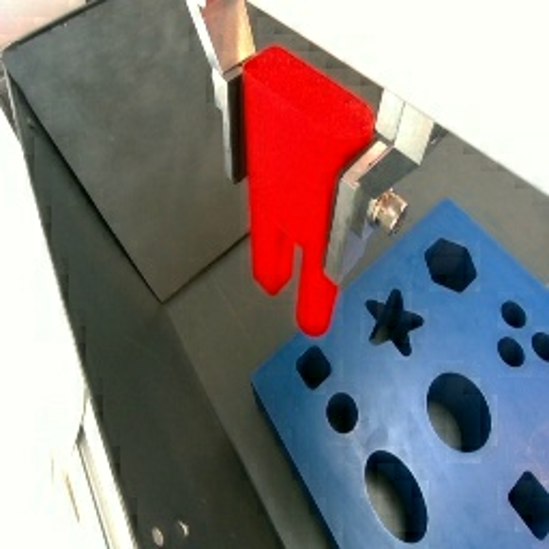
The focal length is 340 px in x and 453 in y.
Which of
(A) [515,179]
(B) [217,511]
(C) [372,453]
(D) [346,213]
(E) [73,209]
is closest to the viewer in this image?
(D) [346,213]

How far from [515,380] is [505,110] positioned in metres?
0.24

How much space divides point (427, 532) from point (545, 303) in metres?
0.17

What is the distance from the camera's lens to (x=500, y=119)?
64 millimetres

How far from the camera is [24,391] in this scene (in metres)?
0.33

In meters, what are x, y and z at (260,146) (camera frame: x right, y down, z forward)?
(-0.003, -0.040, 0.138)

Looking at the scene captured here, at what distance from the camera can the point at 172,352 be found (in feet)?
0.97

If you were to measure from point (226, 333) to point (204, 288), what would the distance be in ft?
0.16

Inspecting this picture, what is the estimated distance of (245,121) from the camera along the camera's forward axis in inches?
5.50

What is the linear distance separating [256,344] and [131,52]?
0.24 metres

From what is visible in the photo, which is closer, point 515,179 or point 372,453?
point 372,453

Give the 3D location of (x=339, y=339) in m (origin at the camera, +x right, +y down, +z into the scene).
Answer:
(0.057, 0.038, 0.268)

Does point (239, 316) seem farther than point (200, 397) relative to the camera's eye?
Yes

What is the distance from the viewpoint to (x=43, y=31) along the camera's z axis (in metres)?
0.31

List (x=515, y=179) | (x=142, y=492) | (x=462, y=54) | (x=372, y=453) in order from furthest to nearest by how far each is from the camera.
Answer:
(x=515, y=179) → (x=372, y=453) → (x=142, y=492) → (x=462, y=54)

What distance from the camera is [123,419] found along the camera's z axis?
173 mm

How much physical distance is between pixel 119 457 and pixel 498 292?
0.950 feet

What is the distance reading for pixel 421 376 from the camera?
250mm

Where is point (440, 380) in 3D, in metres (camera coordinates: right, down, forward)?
(0.133, 0.060, 0.257)

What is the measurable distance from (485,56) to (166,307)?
32.8 cm

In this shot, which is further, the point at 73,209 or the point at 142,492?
the point at 73,209

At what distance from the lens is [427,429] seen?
0.23 meters

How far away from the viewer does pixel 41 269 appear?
397 mm
